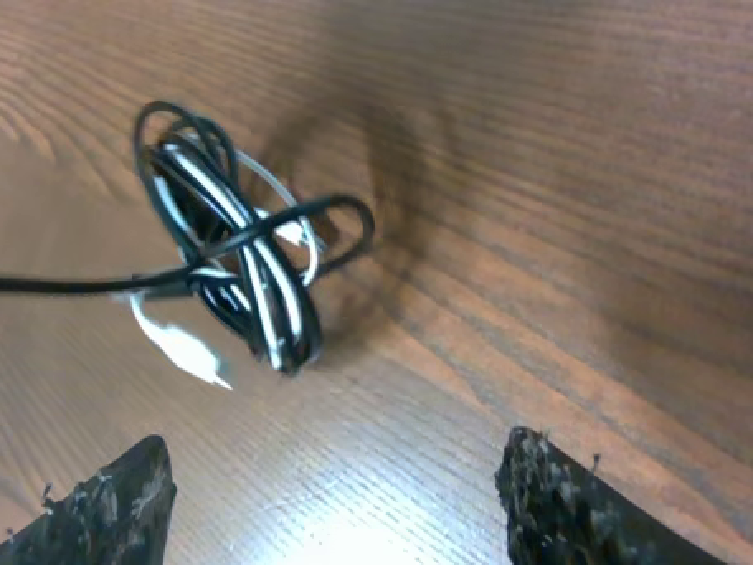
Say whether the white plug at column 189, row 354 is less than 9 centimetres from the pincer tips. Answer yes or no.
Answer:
no
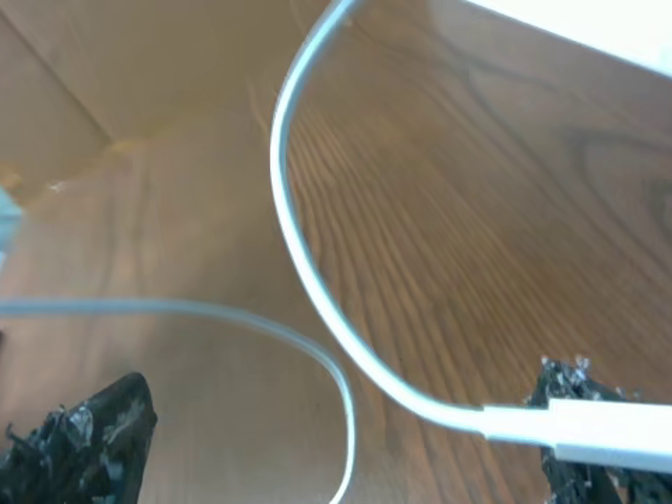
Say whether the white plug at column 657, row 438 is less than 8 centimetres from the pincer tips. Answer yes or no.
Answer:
yes
